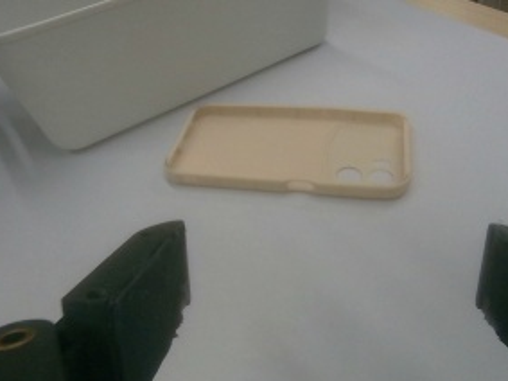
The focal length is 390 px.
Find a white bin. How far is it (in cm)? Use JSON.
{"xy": [101, 62], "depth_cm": 26.4}
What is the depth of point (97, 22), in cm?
24.8
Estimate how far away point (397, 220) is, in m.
0.235
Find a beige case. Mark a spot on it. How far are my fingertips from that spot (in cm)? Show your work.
Where the fingertips would meet: pixel (328, 238), depth ≈ 11.2 cm
Beige case: pixel (315, 150), depth ≈ 27.9 cm
Forward = object depth - fingertip depth = 27.9 - 11.2 = 16.7 cm
Right of the fingertips ≈ 0.4 cm
Down from the fingertips ≈ -5.3 cm
Distance = √(forward² + right² + down²) = √(16.7² + 0.4² + (-5.3)²) = 17.5 cm
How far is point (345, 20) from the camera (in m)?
0.398
